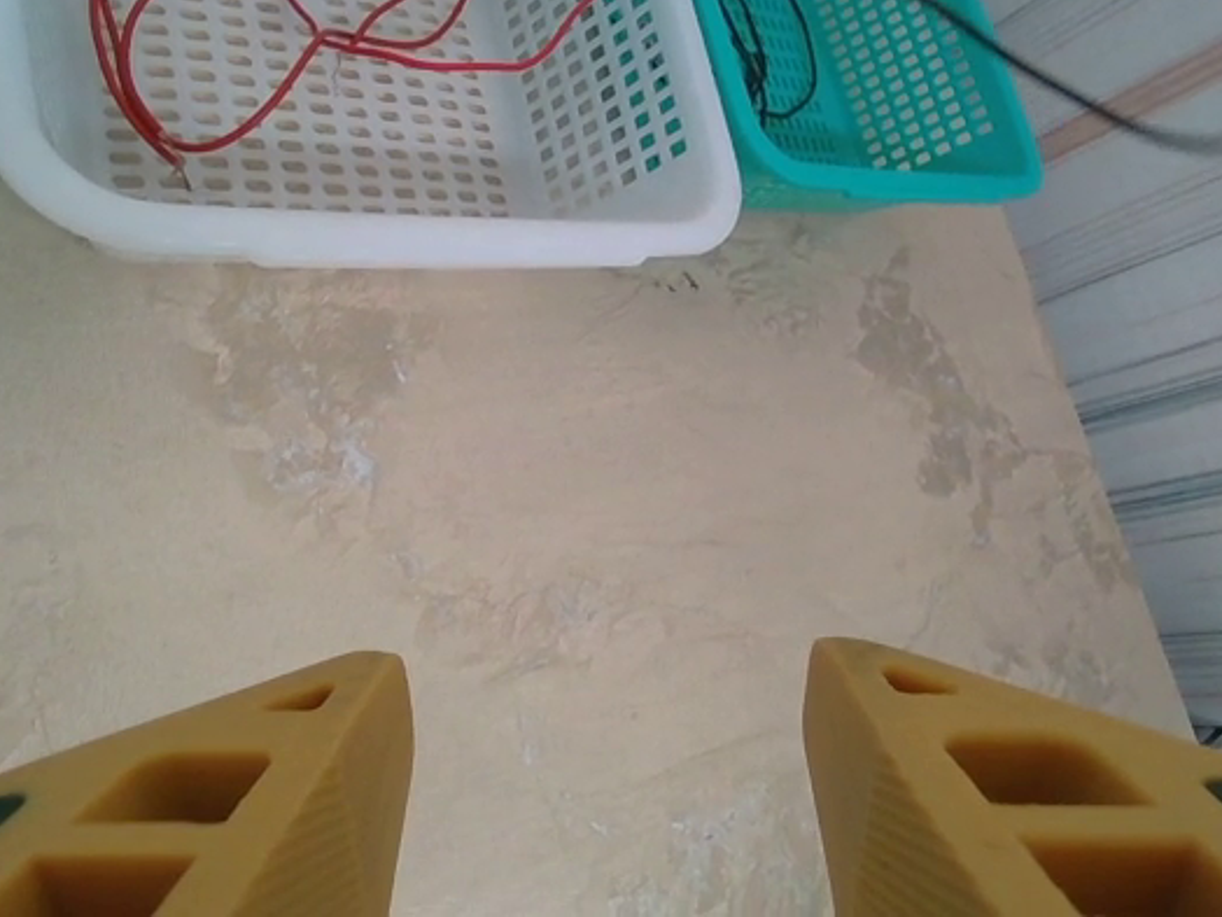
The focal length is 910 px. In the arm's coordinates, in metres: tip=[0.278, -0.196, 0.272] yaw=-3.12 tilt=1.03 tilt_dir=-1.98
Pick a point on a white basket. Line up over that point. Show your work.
White basket: pixel (588, 159)
Where the gripper would land: (132, 740)
Gap right in the image ~ 0.132 m
Gap up in the image ~ 0.247 m
Image right, in the arm's axes = (cos(yaw), sin(yaw)) = (cos(-3.12), sin(-3.12)) = (-1.000, -0.022)
Image up, in the arm's axes = (-sin(yaw), cos(yaw)) = (0.022, -1.000)
Move = gap right * image right + gap up * image up = 0.132 * (-1.000, -0.022) + 0.247 * (0.022, -1.000) = (-0.127, -0.250) m
Target = tip + move = (0.278, -0.196) + (-0.127, -0.250) = (0.151, -0.446) m
Length of the move = sqrt((-0.127)**2 + (-0.250)**2) = 0.280 m
Lined up before the move (within 0.02 m)? 0.280 >= 0.02, so no
